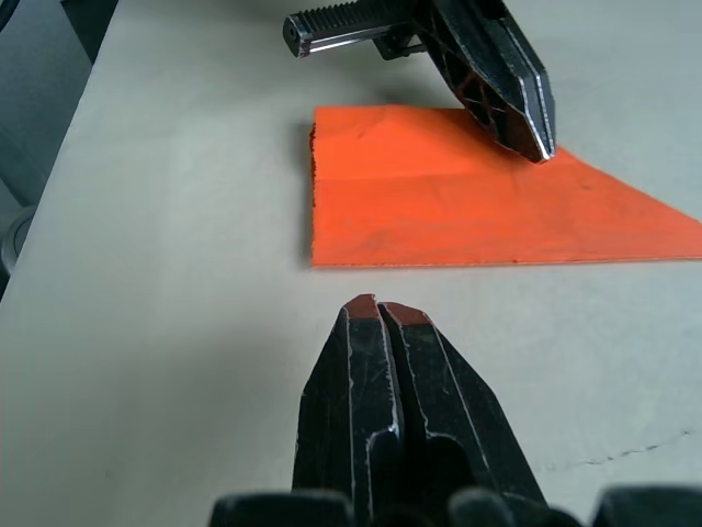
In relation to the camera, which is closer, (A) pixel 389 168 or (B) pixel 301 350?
(B) pixel 301 350

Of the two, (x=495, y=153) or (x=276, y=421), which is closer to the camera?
(x=276, y=421)

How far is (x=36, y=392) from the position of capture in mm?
114

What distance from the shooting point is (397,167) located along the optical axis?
0.156 metres

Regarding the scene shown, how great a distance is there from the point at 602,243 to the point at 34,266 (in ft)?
0.607

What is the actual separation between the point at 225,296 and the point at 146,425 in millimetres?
41

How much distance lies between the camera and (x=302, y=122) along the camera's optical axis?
17.2cm

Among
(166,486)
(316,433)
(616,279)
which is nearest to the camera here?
(316,433)

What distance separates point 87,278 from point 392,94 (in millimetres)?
134

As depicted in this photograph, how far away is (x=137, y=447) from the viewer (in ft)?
0.352

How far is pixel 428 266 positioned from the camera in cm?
13.8

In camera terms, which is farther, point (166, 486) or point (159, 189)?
point (159, 189)

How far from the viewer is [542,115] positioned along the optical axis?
0.147m

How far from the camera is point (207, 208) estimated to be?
0.491ft

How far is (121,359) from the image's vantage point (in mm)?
120

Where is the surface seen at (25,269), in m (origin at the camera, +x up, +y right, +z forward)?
(-0.003, -0.103, 0.134)

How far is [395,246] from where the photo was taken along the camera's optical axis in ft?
0.459

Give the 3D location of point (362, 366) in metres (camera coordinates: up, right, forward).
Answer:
(-0.017, 0.002, 0.067)

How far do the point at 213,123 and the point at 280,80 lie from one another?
0.036m

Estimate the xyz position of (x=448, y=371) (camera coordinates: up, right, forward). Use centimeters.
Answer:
(-1.8, 1.5, 6.9)

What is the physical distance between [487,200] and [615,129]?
0.065m

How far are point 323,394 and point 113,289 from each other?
0.096 m

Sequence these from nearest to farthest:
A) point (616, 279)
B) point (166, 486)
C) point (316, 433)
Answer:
point (316, 433), point (166, 486), point (616, 279)
